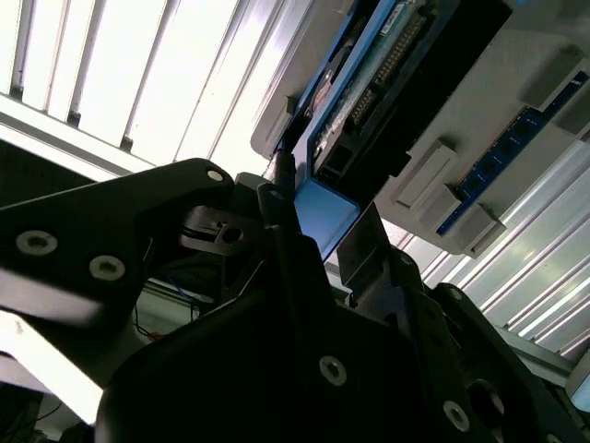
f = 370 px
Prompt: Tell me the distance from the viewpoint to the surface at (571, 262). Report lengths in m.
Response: 0.33 m

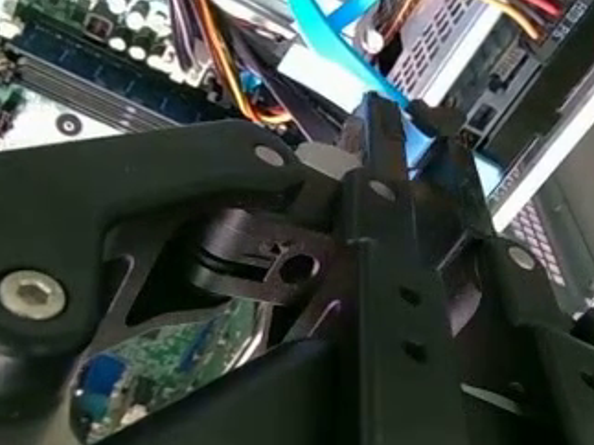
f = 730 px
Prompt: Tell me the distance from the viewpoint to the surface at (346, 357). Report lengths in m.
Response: 0.08 m

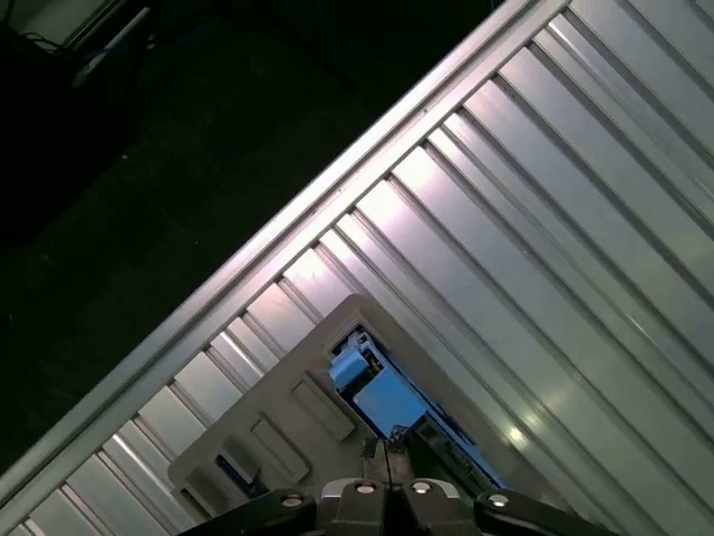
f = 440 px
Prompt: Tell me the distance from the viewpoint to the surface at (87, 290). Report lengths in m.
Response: 1.16 m

